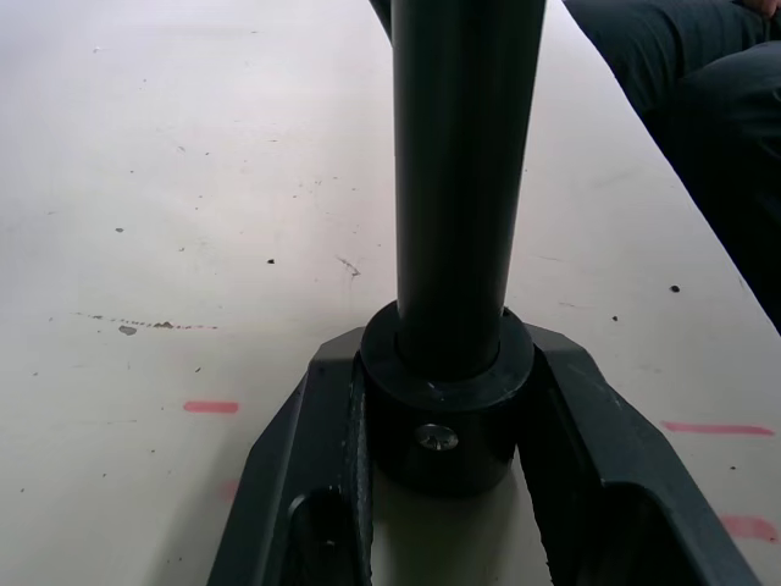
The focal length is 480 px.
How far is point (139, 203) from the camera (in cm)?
14.9
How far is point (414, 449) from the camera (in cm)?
7.5
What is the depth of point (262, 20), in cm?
24.8
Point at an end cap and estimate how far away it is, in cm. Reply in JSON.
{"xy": [441, 410], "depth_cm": 6.8}
